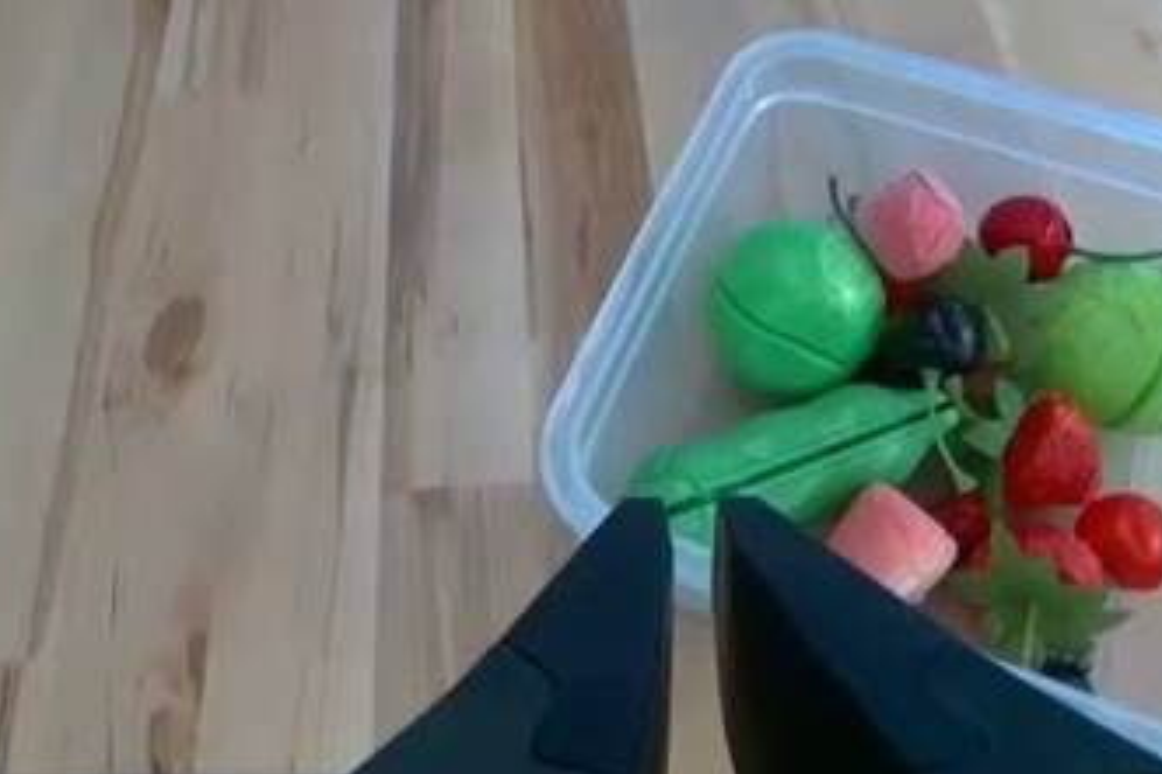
what is distance of the green round fruit at 799,281 to the camera

0.342 m.

How far away from the viewer does the produce at 1125,527 sit?

0.315 m.

For a 0.1 m opening, is the green round fruit at 799,281 narrow enough? Reply YES or NO.

YES.

Estimate the distance between the camera and the pea pod.

0.323 m.

